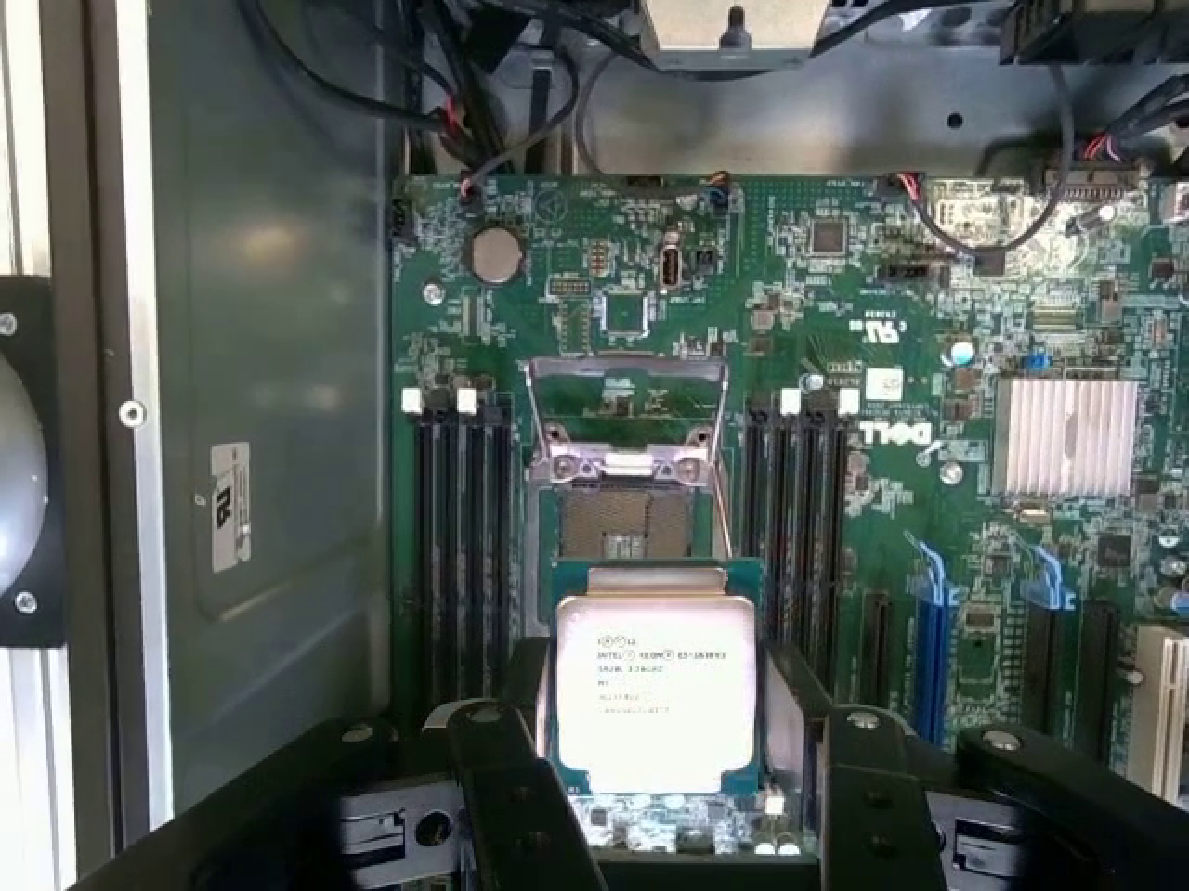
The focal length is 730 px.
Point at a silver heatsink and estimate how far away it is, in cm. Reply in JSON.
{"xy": [1063, 437], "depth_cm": 25.4}
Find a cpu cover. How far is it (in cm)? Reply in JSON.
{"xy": [627, 424], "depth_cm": 27.6}
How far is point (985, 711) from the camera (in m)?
0.276
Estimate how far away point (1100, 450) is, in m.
0.254
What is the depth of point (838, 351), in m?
0.268
